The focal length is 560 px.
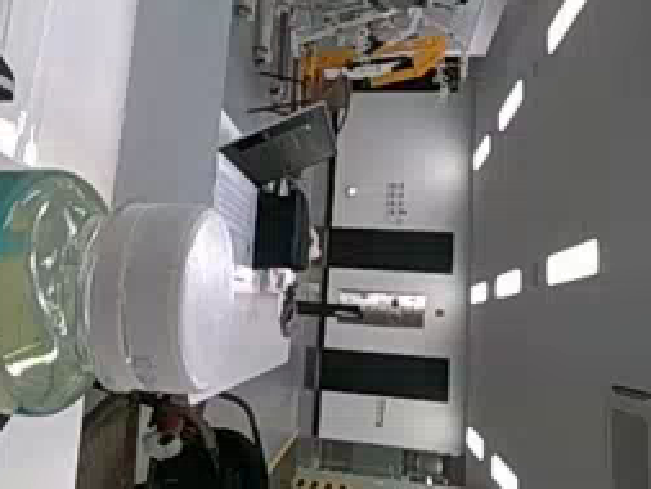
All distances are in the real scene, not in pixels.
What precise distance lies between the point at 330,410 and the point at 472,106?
4477 millimetres

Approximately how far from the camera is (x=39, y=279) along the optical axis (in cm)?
11.3

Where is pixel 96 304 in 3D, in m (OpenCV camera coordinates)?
(-0.052, 0.014, 0.121)

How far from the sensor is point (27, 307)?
0.110 metres

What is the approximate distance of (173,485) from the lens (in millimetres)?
1614

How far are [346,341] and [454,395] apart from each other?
1.535 m

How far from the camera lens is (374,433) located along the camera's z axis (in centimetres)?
729.2

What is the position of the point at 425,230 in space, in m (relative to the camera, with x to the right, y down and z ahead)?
(1.260, -0.183, 7.396)

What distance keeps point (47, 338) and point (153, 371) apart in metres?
0.024

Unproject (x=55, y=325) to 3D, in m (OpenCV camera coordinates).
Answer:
(-0.059, 0.018, 0.116)

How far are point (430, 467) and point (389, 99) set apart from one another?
15.627 ft

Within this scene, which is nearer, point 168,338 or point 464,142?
point 168,338

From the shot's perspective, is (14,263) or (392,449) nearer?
(14,263)

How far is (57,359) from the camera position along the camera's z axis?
11.9 cm

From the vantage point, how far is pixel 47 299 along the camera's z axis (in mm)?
114

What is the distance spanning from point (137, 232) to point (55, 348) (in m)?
0.031

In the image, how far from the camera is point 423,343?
7483 mm

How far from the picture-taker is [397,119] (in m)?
7.492

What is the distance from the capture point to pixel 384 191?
24.099 feet

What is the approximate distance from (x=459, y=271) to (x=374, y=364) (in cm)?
162.9

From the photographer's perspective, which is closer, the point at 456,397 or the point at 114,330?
the point at 114,330
